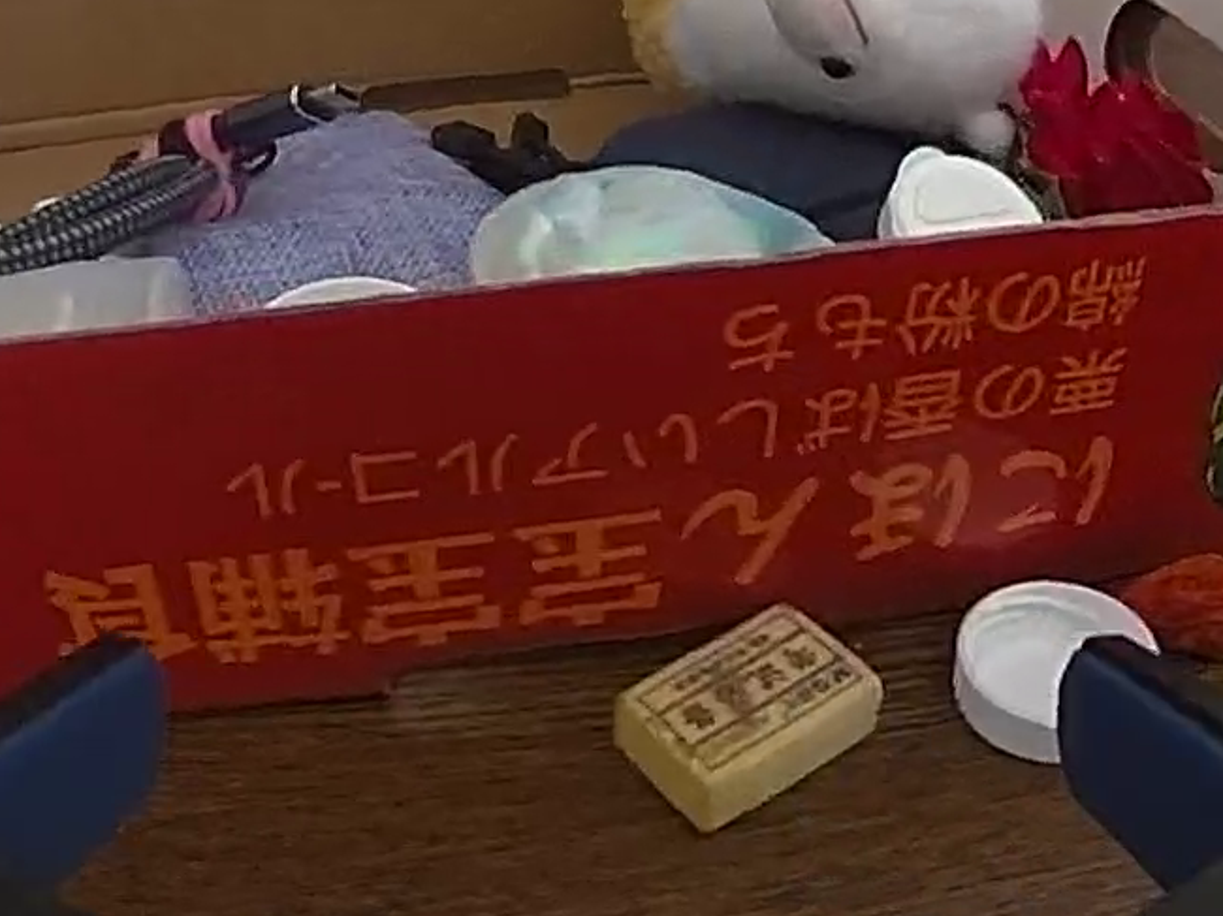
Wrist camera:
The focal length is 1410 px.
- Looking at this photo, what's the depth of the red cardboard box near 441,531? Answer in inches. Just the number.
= 7.2
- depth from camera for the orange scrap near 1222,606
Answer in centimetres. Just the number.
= 19.7
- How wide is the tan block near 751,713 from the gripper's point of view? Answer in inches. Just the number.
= 0.9
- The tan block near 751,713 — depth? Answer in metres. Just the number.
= 0.183
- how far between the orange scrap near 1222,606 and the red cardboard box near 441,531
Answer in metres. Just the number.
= 0.117
